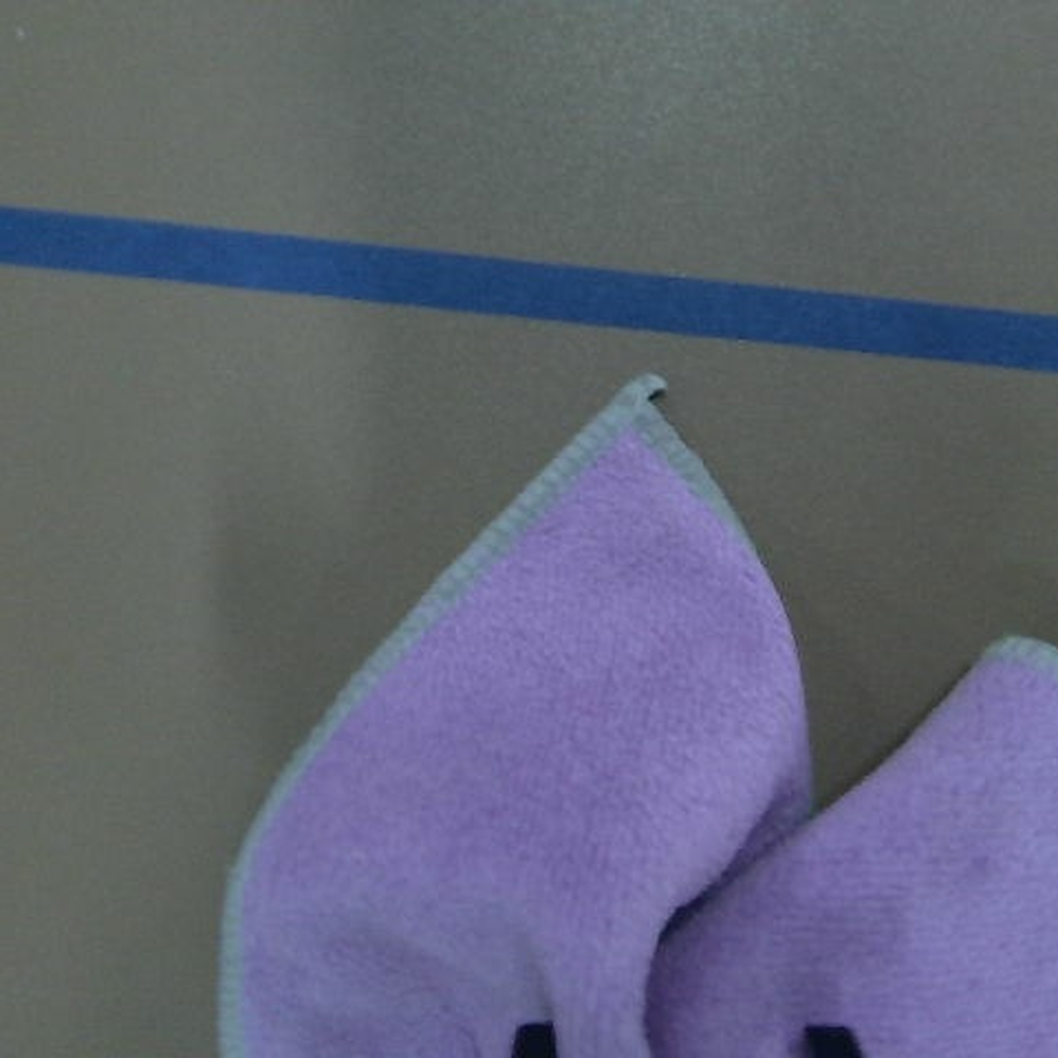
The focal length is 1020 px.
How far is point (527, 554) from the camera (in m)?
0.180
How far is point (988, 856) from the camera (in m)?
0.170
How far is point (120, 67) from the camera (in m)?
0.178
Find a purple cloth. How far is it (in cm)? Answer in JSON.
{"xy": [569, 743], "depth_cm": 16.5}
